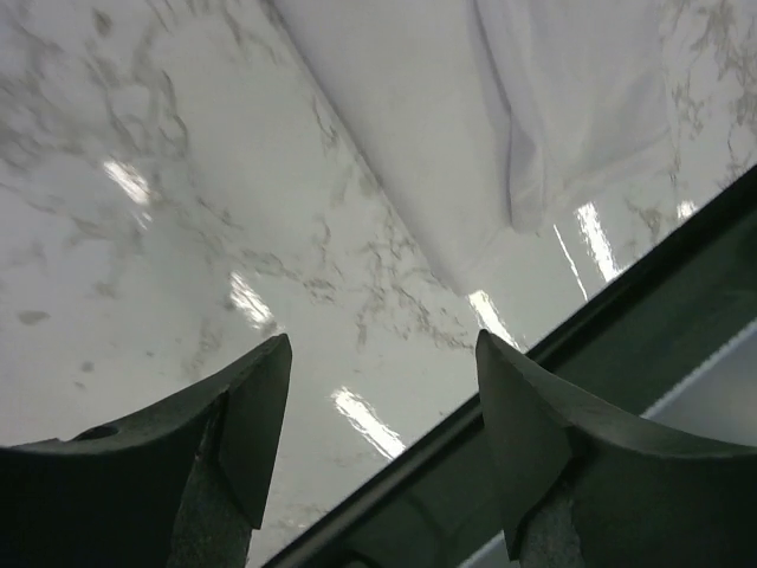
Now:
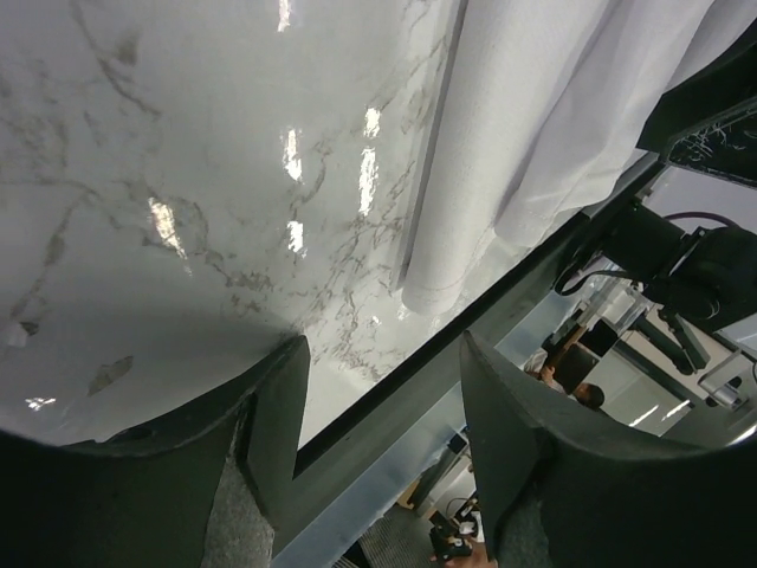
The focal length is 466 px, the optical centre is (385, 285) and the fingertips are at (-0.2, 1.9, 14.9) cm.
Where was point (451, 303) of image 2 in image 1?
[482, 285]
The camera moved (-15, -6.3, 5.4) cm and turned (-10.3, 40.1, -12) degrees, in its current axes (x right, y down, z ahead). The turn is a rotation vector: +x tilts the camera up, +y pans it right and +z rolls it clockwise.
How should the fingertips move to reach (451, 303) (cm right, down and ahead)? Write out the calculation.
Same point in image 1: (482, 285)
Lens distortion: small
Without the rotation = (482, 285) rotated by (10.3, -40.1, 12) degrees = (142, 177)
Parallax in x = 142 − 451 = -309 px
Pixels from centre = 142 − 385 = -243 px
Depth = (focal length × move right − pixels from centre × move ahead) / parallax = (466 × (-15) − (-243) × 5.4) / (-309) = (-6990 − (-1312.2)) / (-309) = -5677.8 / (-309) = 18.4 cm
Right of the camera = (x − centre x) × depth / focal length = (451 − 385) × 18.4 / 466 = 2.6 cm
Down from the camera = (y − centre y) × depth / focal length = (303 − 285) × 18.4 / 466 = 0.7 cm
Offset = (right, down, depth) − fingertips = (2.6, 0.7, 18.4) − (-0.2, 1.9, 14.9) = (2.8, -1.2, 3.5) cm
Between the fingers? no
